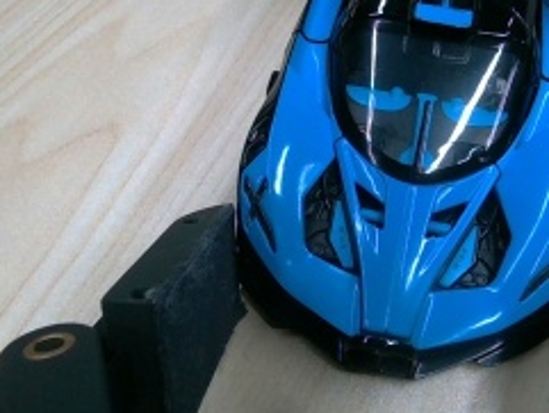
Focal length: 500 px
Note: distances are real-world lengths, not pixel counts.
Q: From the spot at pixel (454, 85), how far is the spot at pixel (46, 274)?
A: 9.4 cm
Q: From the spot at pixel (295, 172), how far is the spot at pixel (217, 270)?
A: 2.1 cm
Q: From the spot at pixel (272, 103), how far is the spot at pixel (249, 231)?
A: 2.4 cm
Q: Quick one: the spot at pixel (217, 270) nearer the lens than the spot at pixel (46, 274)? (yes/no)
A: Yes
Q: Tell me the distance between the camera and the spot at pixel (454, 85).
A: 8.5 cm
